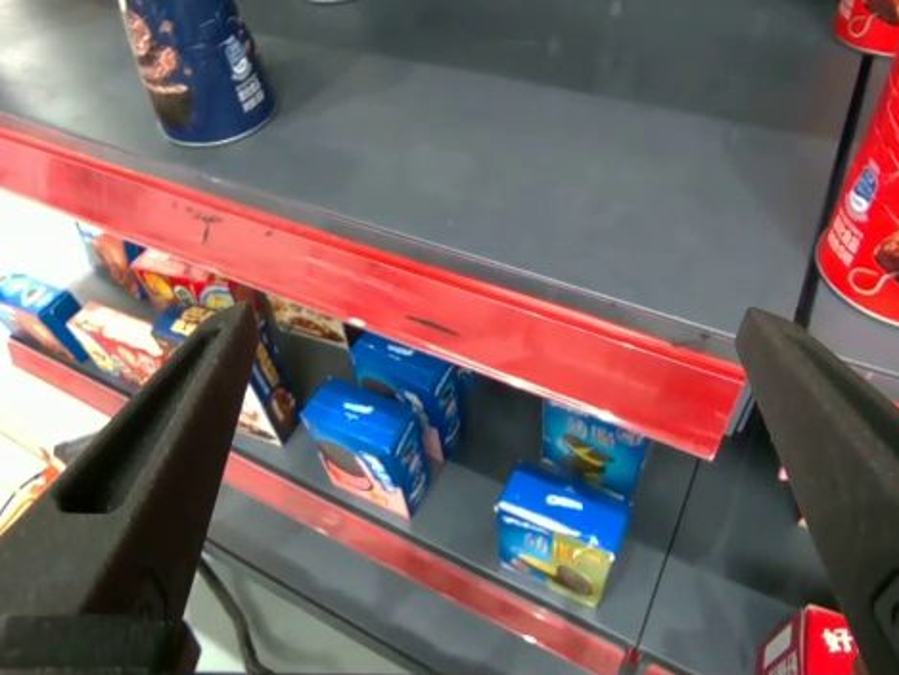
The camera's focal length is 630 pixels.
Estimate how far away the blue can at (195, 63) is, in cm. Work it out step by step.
Physical size ~ 5.9 cm
Edges: (143, 82), (253, 43)
Size in the image = sqrt((253 - 143)**2 + (82 - 43)**2) = 117 px
Distance = focal length * physical size / size in the image = 630 * 5.9 / 117 = 31.8 cm
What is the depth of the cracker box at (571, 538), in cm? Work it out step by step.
Physical size ~ 9.8 cm
Edges: (497, 509), (613, 555)
Size in the image = sqrt((613 - 497)**2 + (555 - 509)**2) = 125 px
Distance = focal length * physical size / size in the image = 630 * 9.8 / 125 = 49.4 cm
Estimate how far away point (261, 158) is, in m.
0.329
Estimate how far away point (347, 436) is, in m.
0.567
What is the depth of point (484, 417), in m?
0.709
